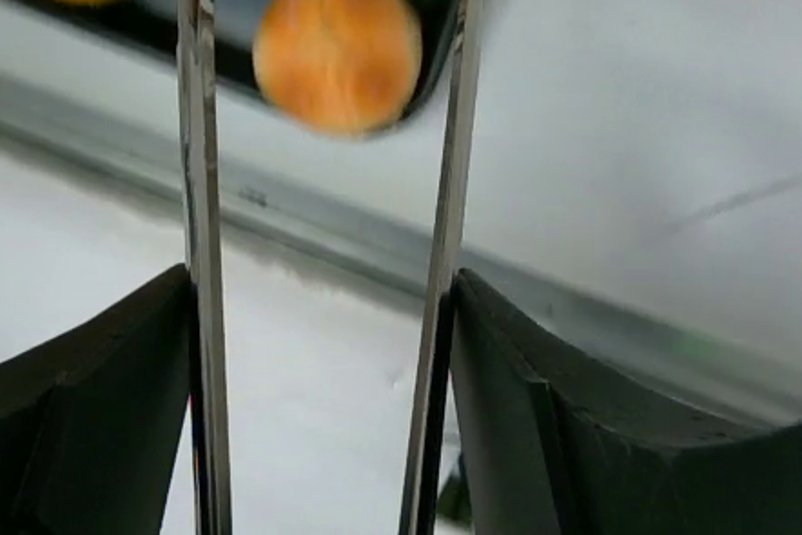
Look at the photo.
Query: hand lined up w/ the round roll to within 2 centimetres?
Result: No
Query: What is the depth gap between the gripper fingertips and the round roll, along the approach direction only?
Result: Approx. 12.9 centimetres.
